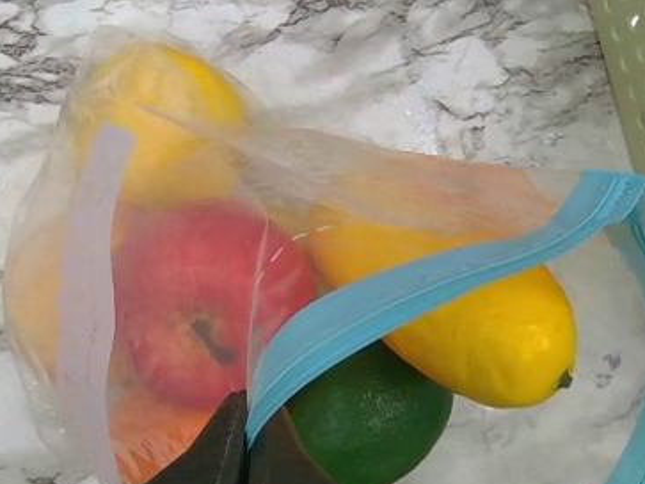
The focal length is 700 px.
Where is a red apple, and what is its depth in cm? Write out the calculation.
Position in the image: (212, 276)
Edges: (139, 374), (262, 215)
Size in pixels = √((262 − 139)² + (374 − 215)²) = 201 px
Physical size ≈ 7.4 cm
Distance from the camera = focal length × physical size / size in pixels = 700 × 7.4 / 201 = 25.8 cm
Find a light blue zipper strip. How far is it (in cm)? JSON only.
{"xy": [349, 319], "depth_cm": 13.9}
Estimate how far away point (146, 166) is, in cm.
27.4
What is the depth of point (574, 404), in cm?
37.0
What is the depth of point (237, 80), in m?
0.351
